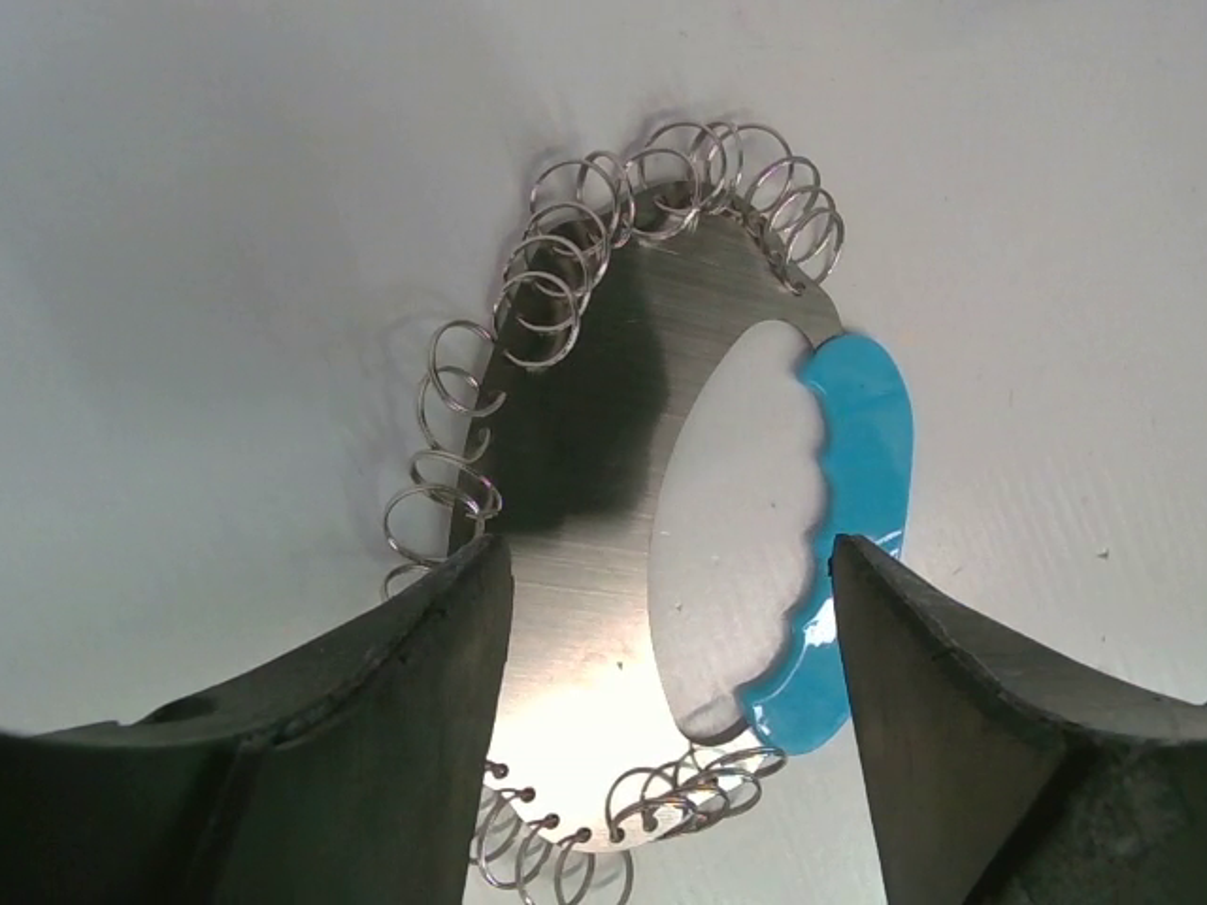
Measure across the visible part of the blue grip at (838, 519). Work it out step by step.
Physical span ~ 11.6 cm
Endpoints: (795, 755), (872, 340)
Span in pixels = sqrt((872 - 795)**2 + (755 - 340)**2) = 422 px
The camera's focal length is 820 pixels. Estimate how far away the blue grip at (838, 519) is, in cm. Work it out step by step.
Distance = focal length * physical span / span in pixels = 820 * 11.6 / 422 = 22.5 cm
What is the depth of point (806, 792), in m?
0.229
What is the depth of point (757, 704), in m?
0.220
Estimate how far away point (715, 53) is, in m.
0.209
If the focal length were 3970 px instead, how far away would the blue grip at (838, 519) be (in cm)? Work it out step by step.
Distance = focal length * physical span / span in pixels = 3970 * 11.6 / 422 = 109.1 cm
